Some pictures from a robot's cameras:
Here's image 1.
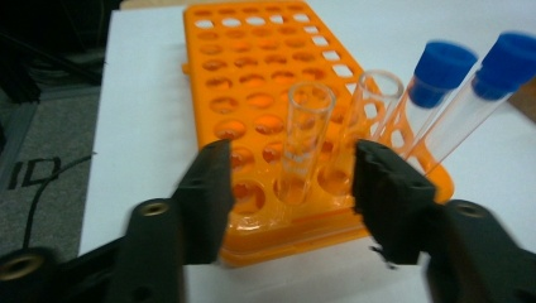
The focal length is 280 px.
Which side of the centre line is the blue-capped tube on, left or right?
right
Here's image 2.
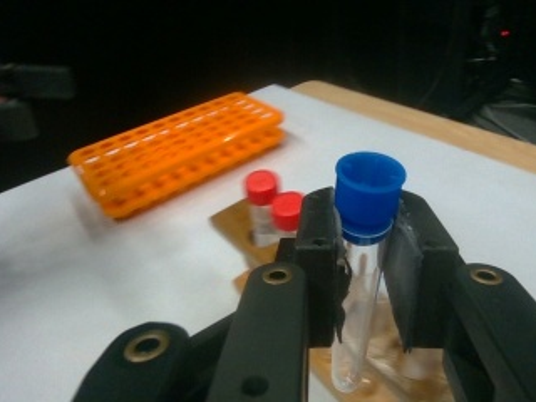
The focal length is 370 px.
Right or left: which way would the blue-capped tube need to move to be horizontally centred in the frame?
left
